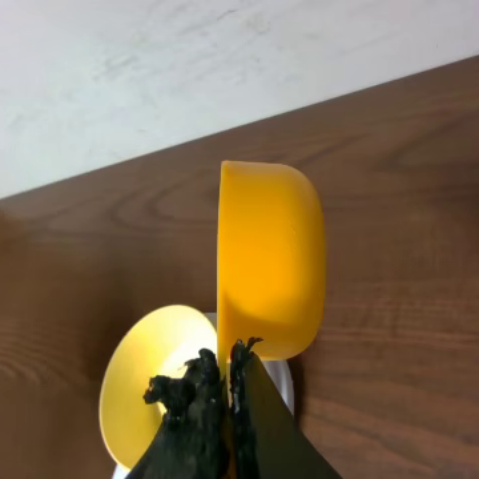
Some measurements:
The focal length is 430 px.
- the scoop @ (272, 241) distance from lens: 11.2 cm
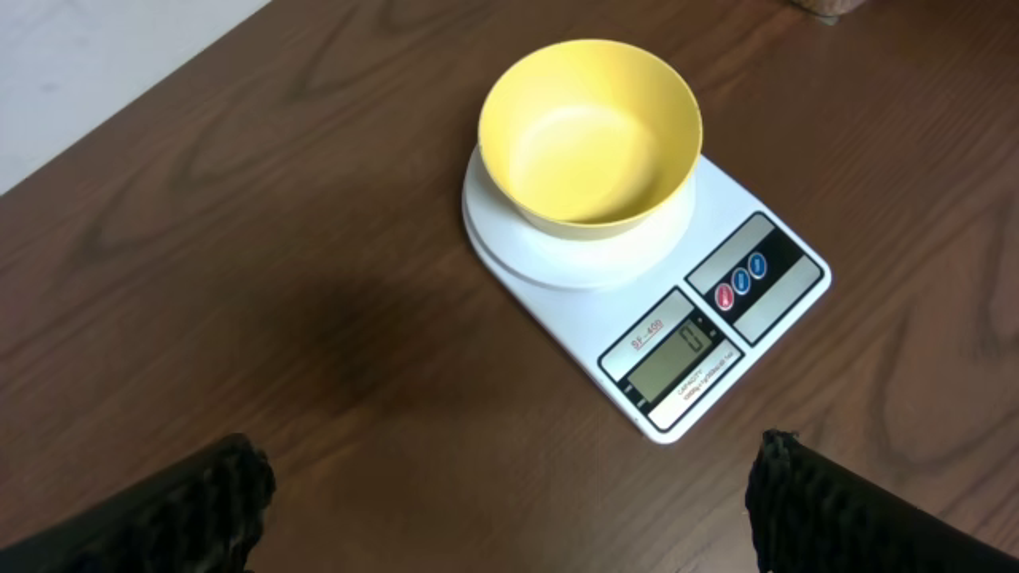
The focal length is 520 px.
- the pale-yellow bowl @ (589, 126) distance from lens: 32.4 cm
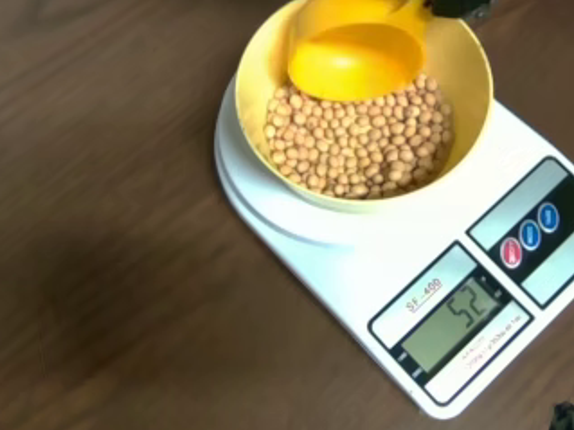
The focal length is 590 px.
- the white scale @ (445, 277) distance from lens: 30.2 cm
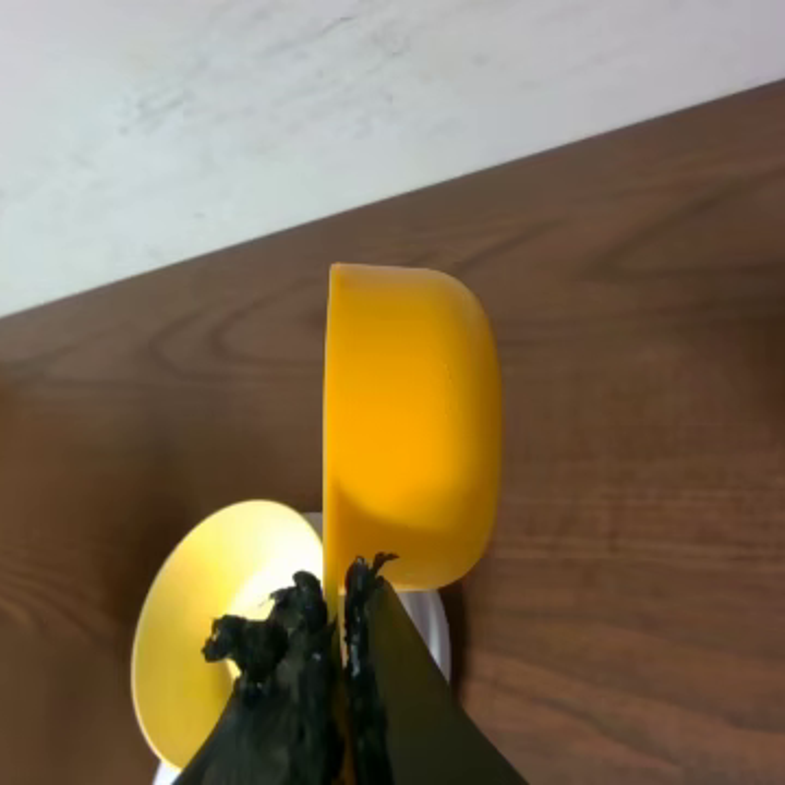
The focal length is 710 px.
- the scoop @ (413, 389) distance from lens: 11.2 cm
